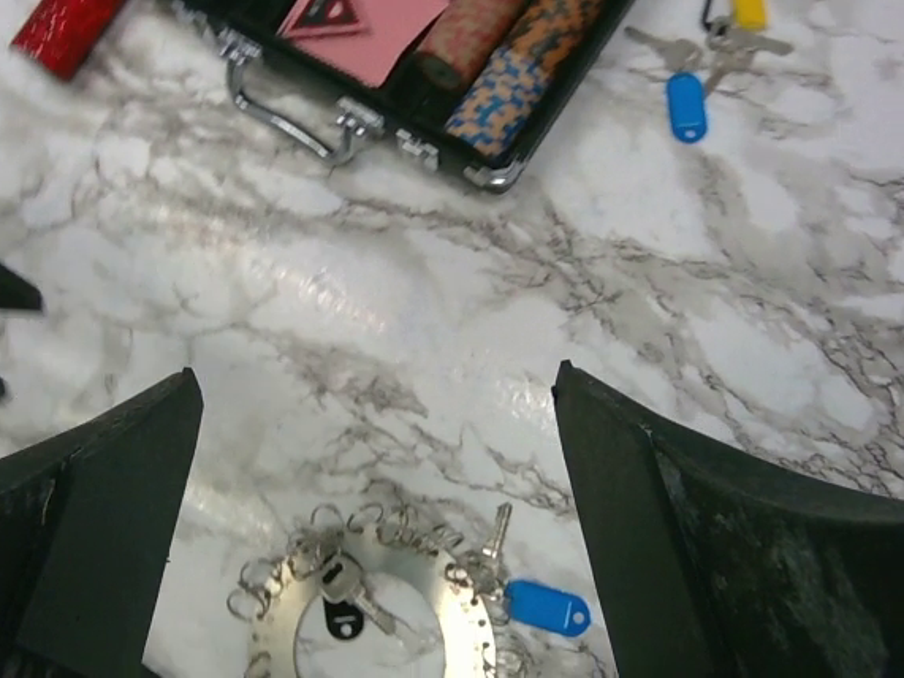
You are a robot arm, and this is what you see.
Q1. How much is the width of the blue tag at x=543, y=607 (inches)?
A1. Maybe 0.8 in.

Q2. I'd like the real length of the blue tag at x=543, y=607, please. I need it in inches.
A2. I'd put the blue tag at x=543, y=607 at 1.8 in.

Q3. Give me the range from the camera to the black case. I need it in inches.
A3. Roughly 15.5 in from the viewpoint.

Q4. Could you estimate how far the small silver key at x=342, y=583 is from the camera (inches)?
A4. Depth: 14.0 in.

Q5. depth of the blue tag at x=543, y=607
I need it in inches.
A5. It's about 13.5 in away.

